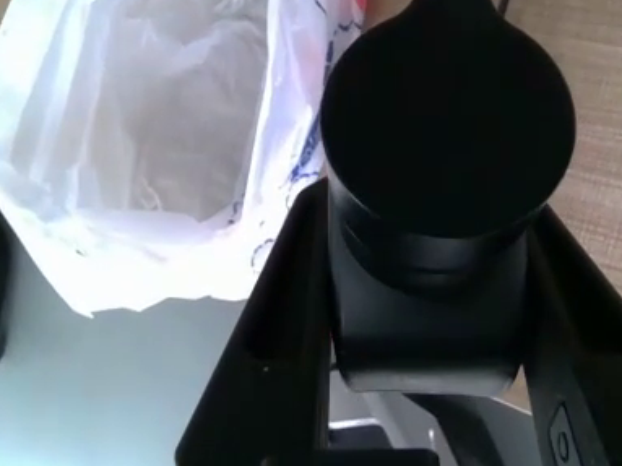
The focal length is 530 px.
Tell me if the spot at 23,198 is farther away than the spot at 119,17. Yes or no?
No

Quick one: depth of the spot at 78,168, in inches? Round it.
18

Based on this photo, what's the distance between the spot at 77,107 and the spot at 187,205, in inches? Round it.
5

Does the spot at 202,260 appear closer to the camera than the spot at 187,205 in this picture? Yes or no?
Yes

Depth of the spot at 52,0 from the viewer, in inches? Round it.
16

